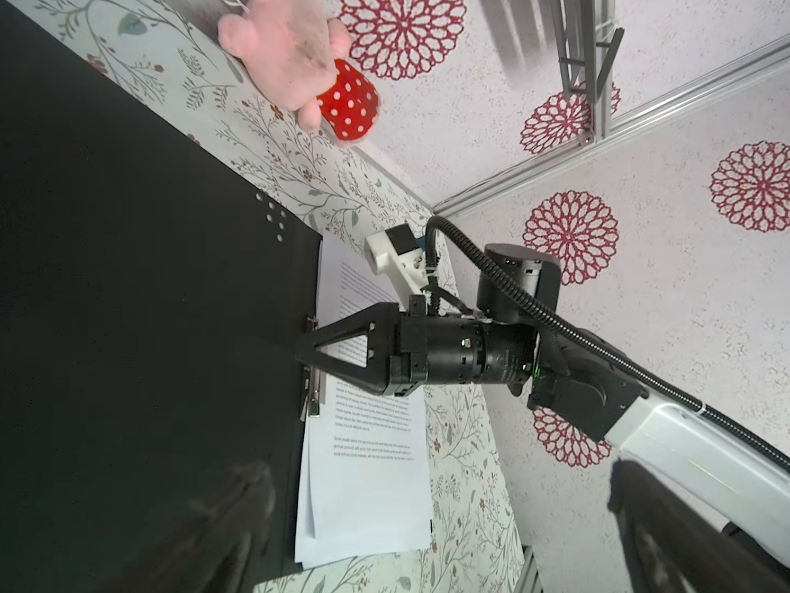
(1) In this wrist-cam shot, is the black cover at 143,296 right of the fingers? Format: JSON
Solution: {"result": false}
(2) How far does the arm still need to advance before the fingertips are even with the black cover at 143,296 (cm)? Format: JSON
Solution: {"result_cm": 14.9}
